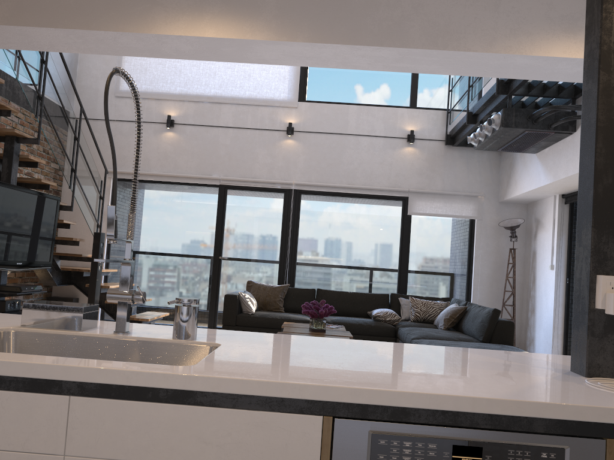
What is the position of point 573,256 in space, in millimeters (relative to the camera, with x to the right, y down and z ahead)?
(3190, 214, 6363)

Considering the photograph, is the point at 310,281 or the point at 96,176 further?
the point at 310,281

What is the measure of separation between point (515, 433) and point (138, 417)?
2.77 ft

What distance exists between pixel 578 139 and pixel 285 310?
3873 millimetres

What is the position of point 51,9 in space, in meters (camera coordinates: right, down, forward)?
(-1.46, -1.31, 3.04)

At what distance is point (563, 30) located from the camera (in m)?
2.95

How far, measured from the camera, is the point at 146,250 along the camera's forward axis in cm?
758

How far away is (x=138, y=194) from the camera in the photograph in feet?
25.0

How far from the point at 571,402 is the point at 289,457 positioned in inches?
25.1

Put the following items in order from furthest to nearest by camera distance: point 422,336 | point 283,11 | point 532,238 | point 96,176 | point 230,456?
point 532,238
point 96,176
point 422,336
point 283,11
point 230,456

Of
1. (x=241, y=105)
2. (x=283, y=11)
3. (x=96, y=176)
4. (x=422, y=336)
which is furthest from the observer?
(x=241, y=105)

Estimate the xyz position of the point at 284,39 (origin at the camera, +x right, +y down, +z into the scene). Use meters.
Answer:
(-0.13, -1.12, 2.99)

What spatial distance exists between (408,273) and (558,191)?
7.28 ft

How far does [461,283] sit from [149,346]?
635 cm

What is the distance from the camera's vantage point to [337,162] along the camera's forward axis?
750 centimetres

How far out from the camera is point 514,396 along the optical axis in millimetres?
1199

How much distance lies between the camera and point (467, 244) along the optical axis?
7473mm

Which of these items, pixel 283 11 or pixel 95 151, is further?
pixel 95 151

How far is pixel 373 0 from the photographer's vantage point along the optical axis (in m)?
2.99

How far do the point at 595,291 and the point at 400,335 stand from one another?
4404 millimetres

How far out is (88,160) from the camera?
6.23 m

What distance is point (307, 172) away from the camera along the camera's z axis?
7508 millimetres

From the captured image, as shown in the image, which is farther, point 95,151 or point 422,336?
point 95,151
